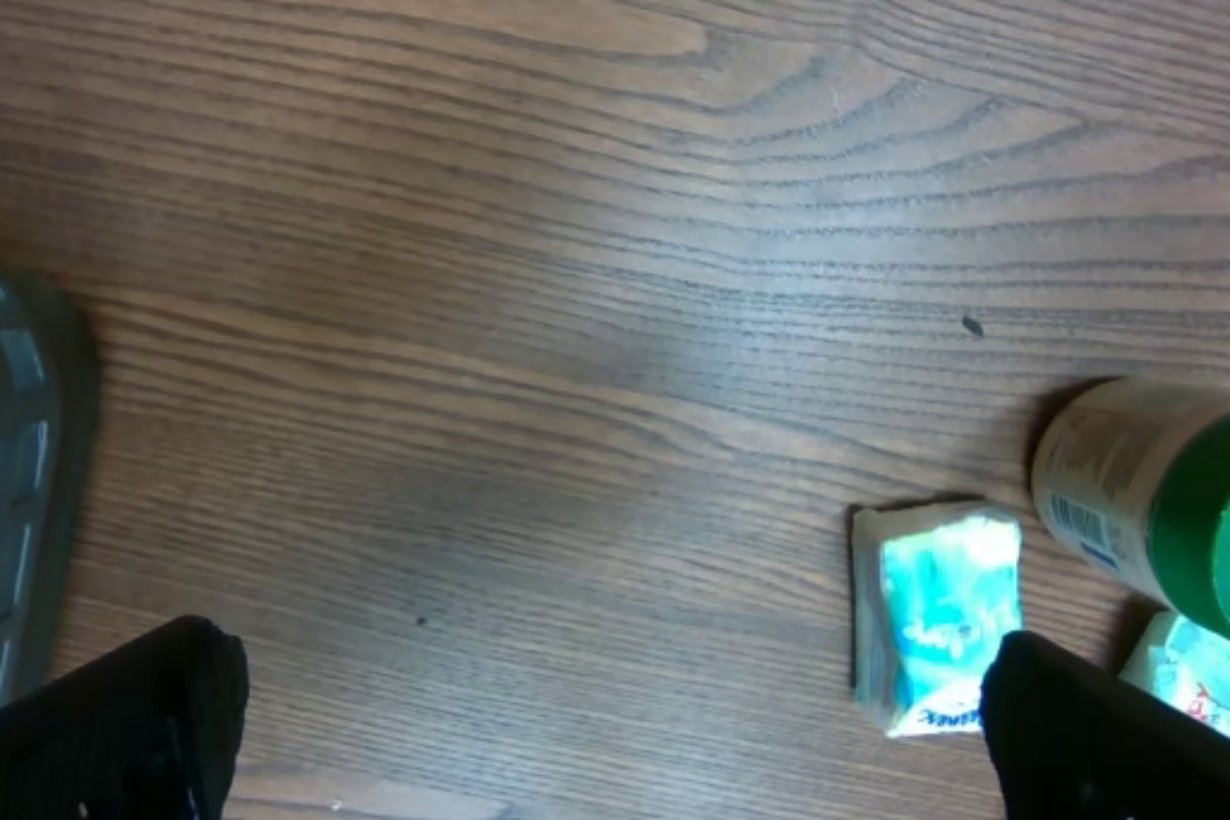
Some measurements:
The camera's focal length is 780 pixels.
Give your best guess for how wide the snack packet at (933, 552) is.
5.2 cm.

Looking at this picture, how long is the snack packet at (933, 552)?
7.5 cm.

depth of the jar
20.1 cm.

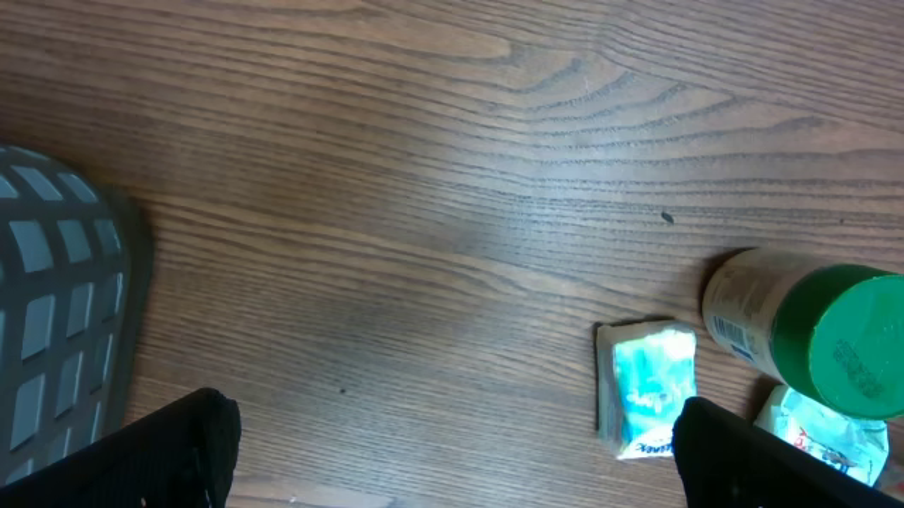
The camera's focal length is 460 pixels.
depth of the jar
20.0 cm.

